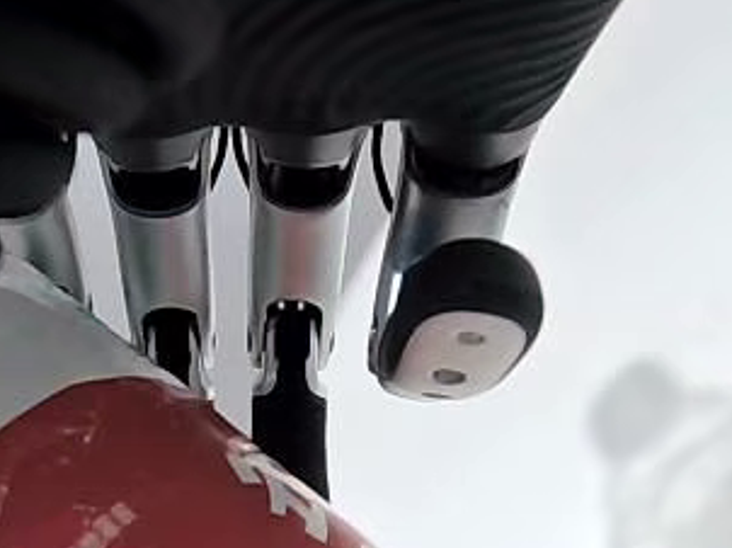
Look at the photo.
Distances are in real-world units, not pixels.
* **the spot at pixel (510, 6) ↔ the spot at pixel (146, 534) distance:** 5.8 centimetres
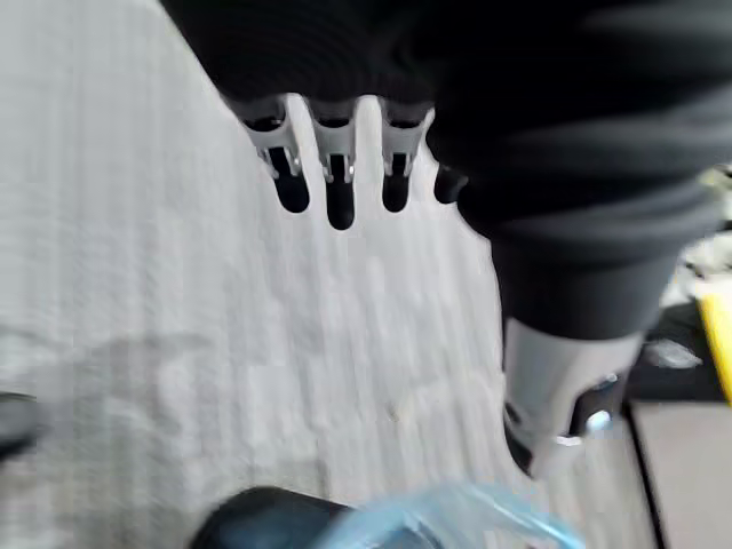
* **the spot at pixel (681, 477) ↔ the spot at pixel (316, 95) distance:** 178.7 centimetres
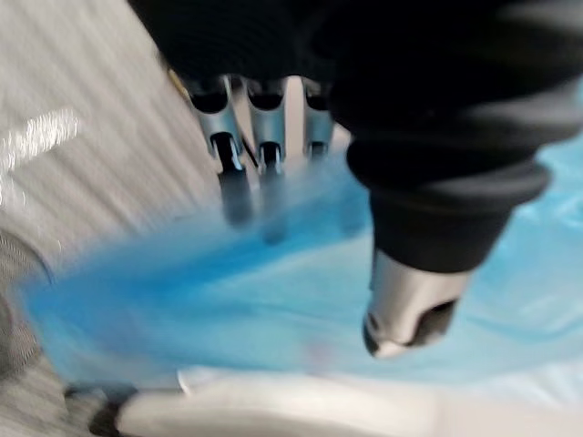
* **the spot at pixel (45, 179) ↔ the spot at pixel (236, 149) distance:** 76.8 centimetres
